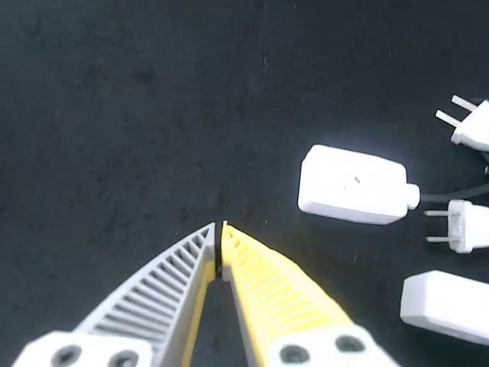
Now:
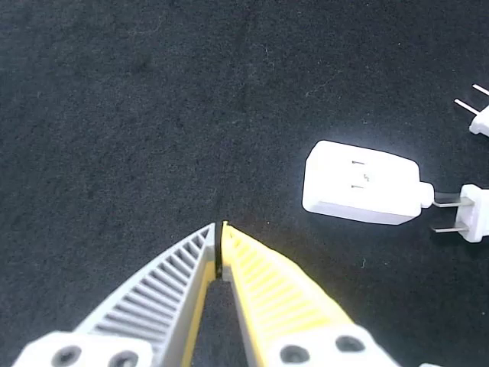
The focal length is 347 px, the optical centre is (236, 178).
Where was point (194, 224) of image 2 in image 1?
[196, 223]
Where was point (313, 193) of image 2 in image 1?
[308, 194]
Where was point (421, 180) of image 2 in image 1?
[408, 181]
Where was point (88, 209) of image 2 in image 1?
[96, 208]
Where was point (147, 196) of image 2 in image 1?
[152, 196]
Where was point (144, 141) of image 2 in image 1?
[149, 144]
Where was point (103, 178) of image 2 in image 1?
[111, 179]
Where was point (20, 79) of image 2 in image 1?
[30, 84]
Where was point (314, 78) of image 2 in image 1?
[310, 85]
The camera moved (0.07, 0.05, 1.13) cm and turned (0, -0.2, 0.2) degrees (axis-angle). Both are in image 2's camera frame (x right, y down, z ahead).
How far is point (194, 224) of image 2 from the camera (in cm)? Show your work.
Match in image 1: (196, 223)
Lens distortion: small
Corrected for the turn = (196, 223) rotated by (0, 0.2, -0.2) degrees = (197, 223)
Parallax in x = 197 - 194 = 3 px, too small to triangulate
Depth by eye: about 16.7 cm
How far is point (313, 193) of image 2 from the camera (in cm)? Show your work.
Match in image 1: (308, 194)
Lens distortion: small
Corrected for the turn = (308, 194) rotated by (0, 0.2, -0.2) degrees = (309, 194)
Parallax in x = 309 - 313 = -4 px, too small to triangulate
Depth by eye: about 15.2 cm
